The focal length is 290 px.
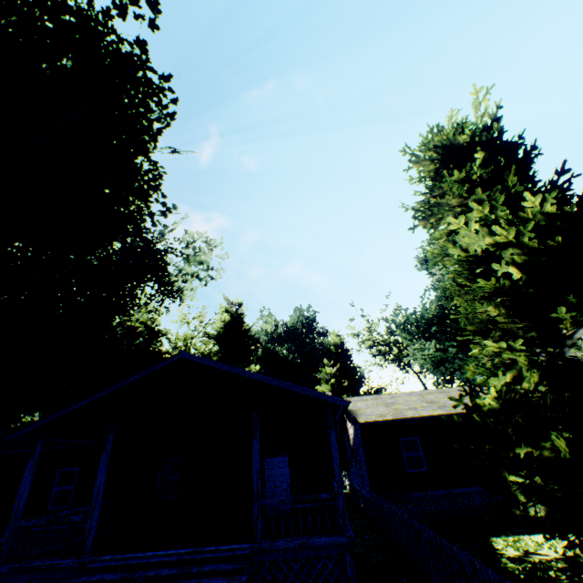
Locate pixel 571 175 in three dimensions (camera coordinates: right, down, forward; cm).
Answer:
(705, -292, 734)

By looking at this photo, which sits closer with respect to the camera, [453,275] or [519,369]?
[519,369]

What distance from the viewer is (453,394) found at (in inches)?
760

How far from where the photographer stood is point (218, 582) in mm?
7133

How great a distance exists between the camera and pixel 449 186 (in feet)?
29.1

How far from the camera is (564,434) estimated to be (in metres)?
5.48

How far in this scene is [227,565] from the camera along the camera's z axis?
7.63 metres

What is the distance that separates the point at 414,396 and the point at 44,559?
19.4m

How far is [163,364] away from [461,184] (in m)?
11.4

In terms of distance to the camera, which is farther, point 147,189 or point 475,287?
point 147,189

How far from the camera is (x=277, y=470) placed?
521 inches

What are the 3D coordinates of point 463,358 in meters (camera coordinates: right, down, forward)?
(19.94, 7.77, 33.84)

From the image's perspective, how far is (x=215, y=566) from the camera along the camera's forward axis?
25.1 feet

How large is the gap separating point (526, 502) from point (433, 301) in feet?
90.3

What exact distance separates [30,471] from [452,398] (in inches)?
511

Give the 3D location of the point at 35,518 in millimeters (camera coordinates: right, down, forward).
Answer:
(-8375, 7450, 9555)

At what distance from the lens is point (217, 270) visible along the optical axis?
2952 centimetres

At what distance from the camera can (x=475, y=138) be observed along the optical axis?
354 inches

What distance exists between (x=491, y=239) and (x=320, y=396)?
6479 mm

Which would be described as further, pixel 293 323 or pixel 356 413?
pixel 293 323

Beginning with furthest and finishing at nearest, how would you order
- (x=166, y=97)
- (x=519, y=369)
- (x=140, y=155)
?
1. (x=140, y=155)
2. (x=166, y=97)
3. (x=519, y=369)

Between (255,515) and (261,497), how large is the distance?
198 inches

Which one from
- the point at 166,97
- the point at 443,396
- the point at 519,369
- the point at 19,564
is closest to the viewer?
the point at 519,369
